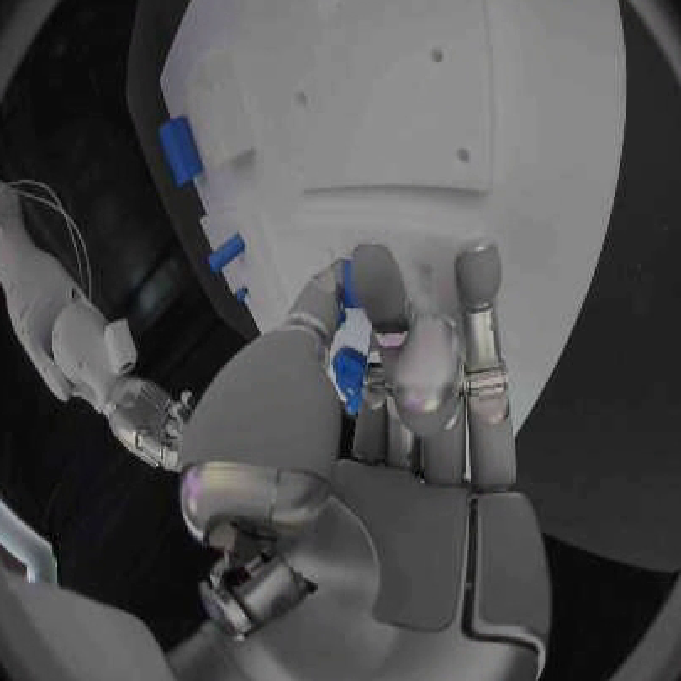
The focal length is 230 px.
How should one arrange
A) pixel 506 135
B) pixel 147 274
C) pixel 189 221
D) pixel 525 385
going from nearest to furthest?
pixel 506 135, pixel 525 385, pixel 189 221, pixel 147 274

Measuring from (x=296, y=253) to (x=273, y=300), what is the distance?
76 mm

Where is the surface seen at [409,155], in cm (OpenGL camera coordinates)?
(2.7, 6.0, -7.7)

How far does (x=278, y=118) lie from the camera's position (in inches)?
4.15

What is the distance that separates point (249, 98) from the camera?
11.0 centimetres

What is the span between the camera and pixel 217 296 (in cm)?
50.4

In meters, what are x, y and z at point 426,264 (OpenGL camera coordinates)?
(0.040, 0.028, -0.099)

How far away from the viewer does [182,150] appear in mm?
169

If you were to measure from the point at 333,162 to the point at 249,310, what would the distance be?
0.979 feet

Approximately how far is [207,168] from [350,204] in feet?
0.63

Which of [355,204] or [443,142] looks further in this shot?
[355,204]

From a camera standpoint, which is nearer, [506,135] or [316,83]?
[506,135]

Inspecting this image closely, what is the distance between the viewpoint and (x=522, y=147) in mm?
53

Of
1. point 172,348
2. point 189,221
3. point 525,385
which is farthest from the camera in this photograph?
point 172,348

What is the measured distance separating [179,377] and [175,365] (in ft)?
0.19

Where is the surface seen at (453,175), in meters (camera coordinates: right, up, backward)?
(0.043, 0.050, -0.071)

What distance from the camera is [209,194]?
0.22 metres

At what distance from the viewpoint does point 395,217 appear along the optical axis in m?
0.10

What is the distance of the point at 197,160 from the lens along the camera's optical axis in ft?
0.61

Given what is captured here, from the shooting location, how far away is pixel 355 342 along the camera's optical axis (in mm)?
196

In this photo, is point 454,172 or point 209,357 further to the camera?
point 209,357

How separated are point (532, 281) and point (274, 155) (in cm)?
15.8

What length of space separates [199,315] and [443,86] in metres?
1.20
